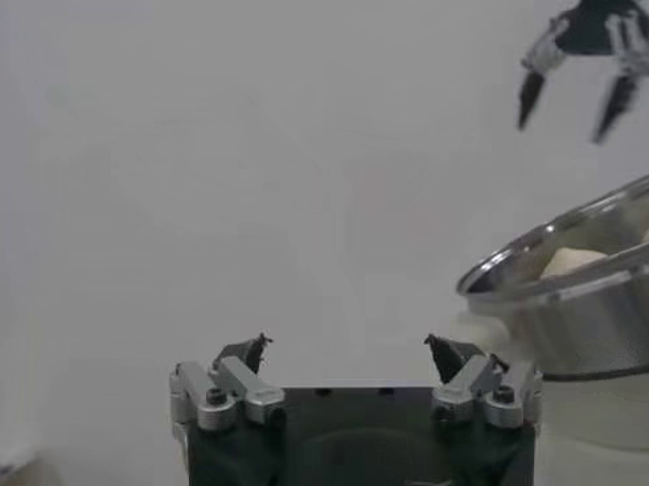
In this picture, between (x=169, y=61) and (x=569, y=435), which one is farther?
(x=169, y=61)

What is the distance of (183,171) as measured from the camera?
25.04 inches

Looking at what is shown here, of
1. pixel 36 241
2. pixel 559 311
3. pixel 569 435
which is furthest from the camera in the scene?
pixel 36 241

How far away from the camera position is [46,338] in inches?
24.32

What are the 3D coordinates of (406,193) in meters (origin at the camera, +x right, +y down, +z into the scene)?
(0.126, -0.076, 0.673)

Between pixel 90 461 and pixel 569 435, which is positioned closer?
pixel 569 435

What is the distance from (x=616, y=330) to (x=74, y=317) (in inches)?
25.52

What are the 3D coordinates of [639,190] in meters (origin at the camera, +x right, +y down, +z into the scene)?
(0.325, -0.054, 0.445)

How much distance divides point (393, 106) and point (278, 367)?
0.435 m

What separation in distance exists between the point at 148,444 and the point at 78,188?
384 mm

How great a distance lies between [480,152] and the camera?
68.5 centimetres

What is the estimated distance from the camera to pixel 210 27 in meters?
0.643

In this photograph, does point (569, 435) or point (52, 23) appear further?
point (52, 23)

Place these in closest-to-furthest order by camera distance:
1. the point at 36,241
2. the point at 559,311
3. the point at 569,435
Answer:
the point at 559,311 < the point at 569,435 < the point at 36,241

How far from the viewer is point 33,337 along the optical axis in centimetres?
61.6

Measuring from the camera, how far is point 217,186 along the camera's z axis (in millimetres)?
641

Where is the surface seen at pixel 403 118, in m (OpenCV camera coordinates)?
(0.123, -0.194, 0.676)

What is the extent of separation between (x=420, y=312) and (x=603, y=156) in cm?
38.9

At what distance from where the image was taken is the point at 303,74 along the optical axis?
65.6 centimetres

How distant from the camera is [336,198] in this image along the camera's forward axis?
66.0 cm

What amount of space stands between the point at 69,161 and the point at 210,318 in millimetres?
304

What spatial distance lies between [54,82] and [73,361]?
40.0 centimetres

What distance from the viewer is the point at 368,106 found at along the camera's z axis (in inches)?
26.36
